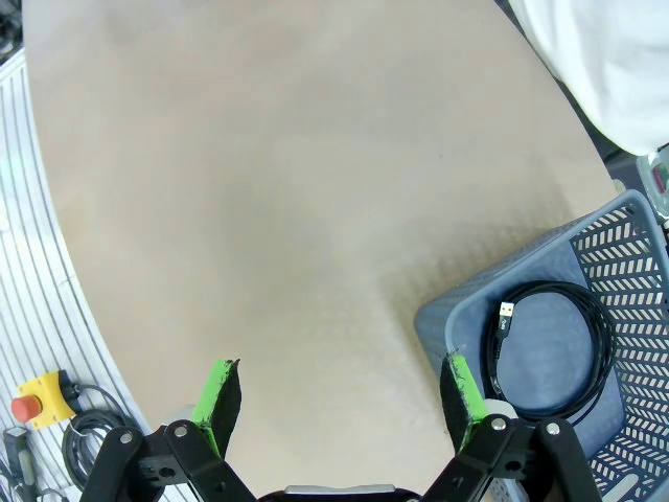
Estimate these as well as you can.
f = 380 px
From this vantage point, how far off is the spot at pixel (40,168)? I need it in centimeters. Roughly is fine. 48 centimetres
From this vantage point, how far off is the spot at pixel (443,433)? I need it in centimeters. Roughly is fine. 34 centimetres
From this vantage point, how far off is the spot at pixel (328,141)? I need it in centimeters. Roughly is fine. 36 centimetres
From this vantage point, how far off is the spot at pixel (64,469)? I need it in centimeters. Roughly is fine. 44 centimetres
From this vantage point, how far off is the spot at pixel (83,227)? I need it in centimeters. Roughly is fine. 34 centimetres
From this vantage point, how far off is the spot at pixel (164,415)? I need it in centimeters. Roughly is fine. 33 centimetres
Compute the depth of the spot at pixel (569,27) in camera coordinates. I need it in centimeters. Roughly is fine. 32 centimetres
